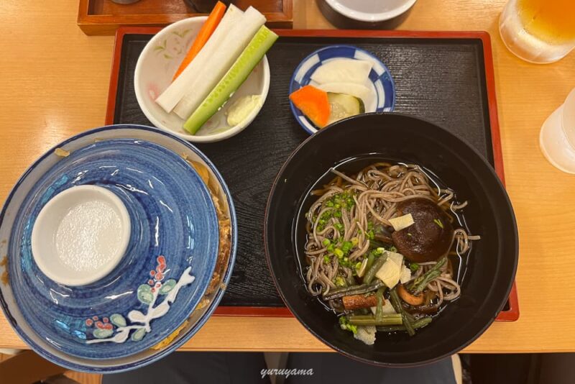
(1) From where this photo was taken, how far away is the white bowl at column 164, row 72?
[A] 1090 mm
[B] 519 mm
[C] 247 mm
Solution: B
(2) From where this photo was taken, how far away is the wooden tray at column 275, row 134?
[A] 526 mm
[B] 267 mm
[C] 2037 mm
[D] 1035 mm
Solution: A
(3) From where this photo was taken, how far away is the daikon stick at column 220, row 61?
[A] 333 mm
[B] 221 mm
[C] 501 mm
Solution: C
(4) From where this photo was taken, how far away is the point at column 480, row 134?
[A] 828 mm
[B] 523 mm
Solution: B
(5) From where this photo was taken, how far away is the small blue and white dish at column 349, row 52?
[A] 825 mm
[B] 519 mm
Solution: B
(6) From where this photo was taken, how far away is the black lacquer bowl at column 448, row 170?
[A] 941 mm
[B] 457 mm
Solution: B
